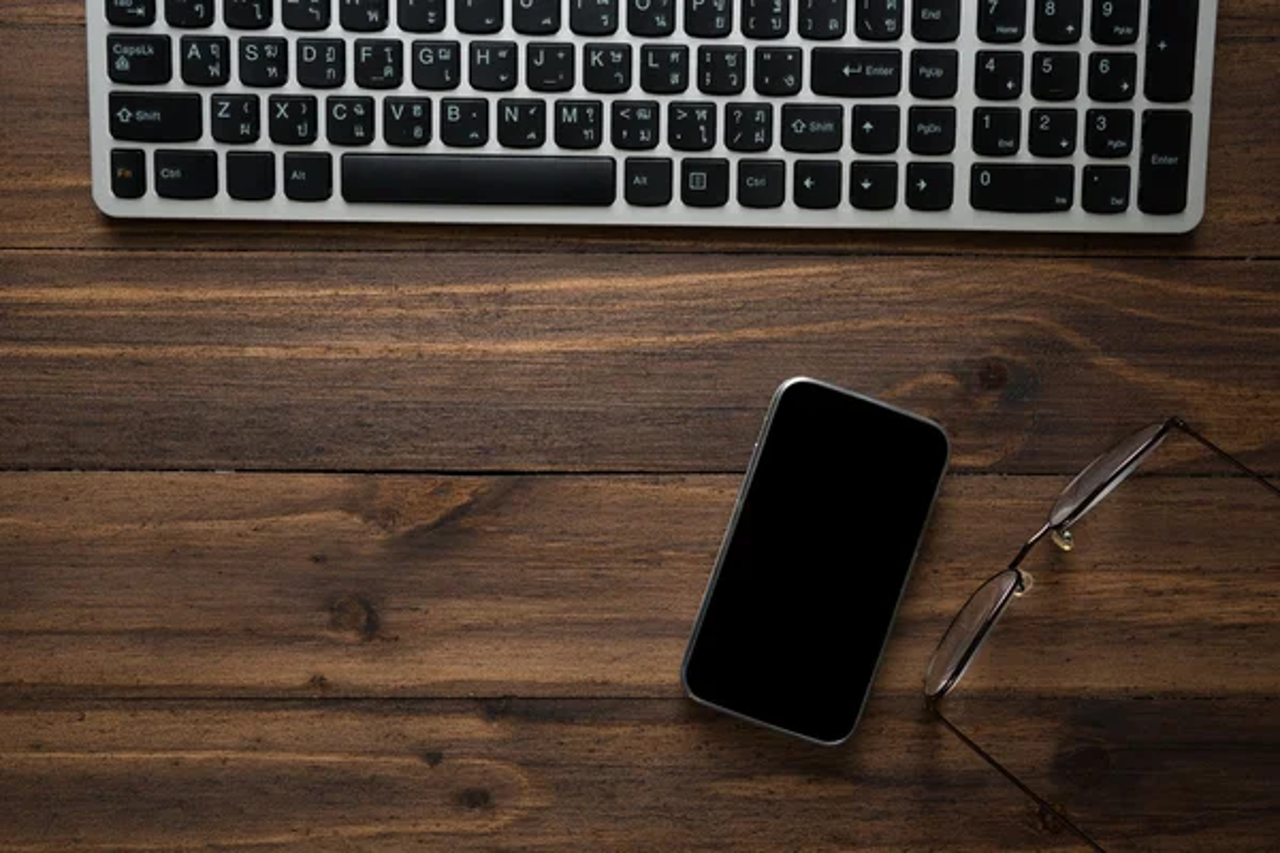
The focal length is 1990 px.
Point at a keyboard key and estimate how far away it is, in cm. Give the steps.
Position in the image: (476, 180)
Edges: (342, 178), (615, 184)
Size in pixels = √((615 − 342)² + (184 − 178)²) = 273 px
Physical size ≈ 8.9 cm
Distance = focal length × physical size / size in pixels = 1990 × 8.9 / 273 = 64.9 cm
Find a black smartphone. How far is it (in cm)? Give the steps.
Position in the image: (816, 561)
Edges: (760, 719), (871, 399)
Size in pixels = √((871 − 760)² + (719 − 399)²) = 339 px
Physical size ≈ 11.4 cm
Distance = focal length × physical size / size in pixels = 1990 × 11.4 / 339 = 66.9 cm
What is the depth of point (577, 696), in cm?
67.4
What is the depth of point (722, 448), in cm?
67.4
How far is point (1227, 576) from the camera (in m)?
0.678
